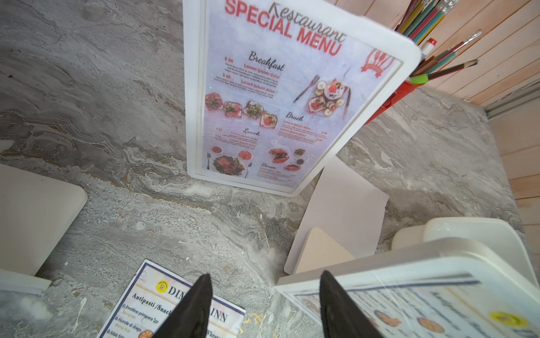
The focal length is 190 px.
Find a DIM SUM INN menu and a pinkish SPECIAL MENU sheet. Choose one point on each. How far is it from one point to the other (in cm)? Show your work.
DIM SUM INN menu: at (156, 290), depth ≈ 22.2 cm
Pinkish SPECIAL MENU sheet: at (293, 78), depth ≈ 15.0 cm
Offset in the image plane ≈ 25.0 cm
Depth offset = 22.2 − 15.0 = 7.2 cm
Distance = √(offset in the image plane² + depth offset²) = √(25.0² + 7.2²) = 26.0 cm
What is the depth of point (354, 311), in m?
0.067
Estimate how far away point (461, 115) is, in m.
0.510
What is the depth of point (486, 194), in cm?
45.0
